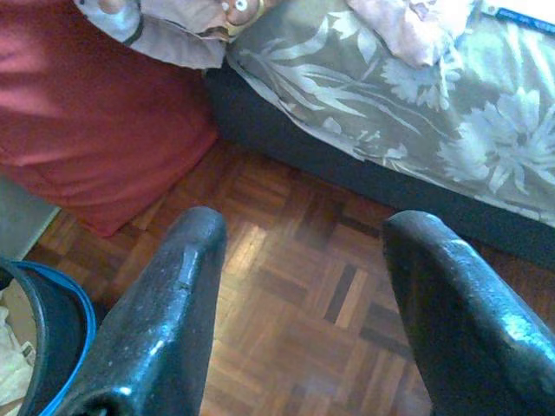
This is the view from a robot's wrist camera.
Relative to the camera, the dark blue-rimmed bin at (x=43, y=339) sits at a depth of 47.9 cm.
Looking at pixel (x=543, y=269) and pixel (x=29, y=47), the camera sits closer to pixel (x=29, y=47).
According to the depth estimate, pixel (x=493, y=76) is 42.7 cm from the camera.
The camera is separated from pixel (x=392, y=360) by 68.6 cm.
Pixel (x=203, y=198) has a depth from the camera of 82.2 cm.
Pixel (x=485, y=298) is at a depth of 6.1 cm.
